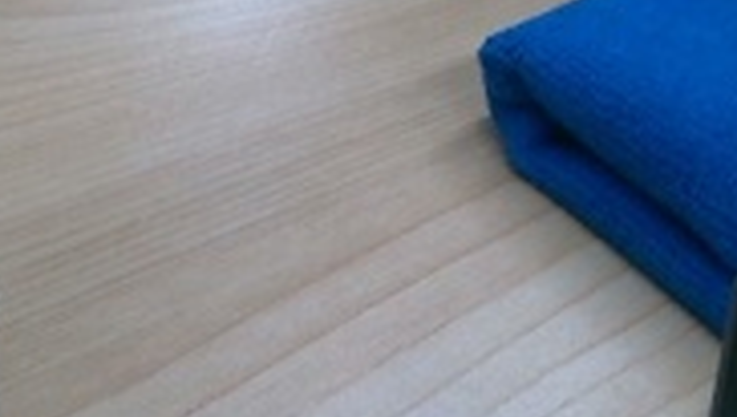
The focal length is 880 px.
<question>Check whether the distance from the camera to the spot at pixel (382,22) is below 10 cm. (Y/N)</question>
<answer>N</answer>
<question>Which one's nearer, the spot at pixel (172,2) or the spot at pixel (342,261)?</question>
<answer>spot at pixel (342,261)</answer>
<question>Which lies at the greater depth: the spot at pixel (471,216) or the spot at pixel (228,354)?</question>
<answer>spot at pixel (471,216)</answer>
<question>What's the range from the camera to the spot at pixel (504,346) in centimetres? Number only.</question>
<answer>16.6</answer>
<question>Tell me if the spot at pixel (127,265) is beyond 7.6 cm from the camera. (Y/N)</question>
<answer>Y</answer>
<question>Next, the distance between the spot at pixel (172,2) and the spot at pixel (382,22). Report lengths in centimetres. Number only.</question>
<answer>5.2</answer>
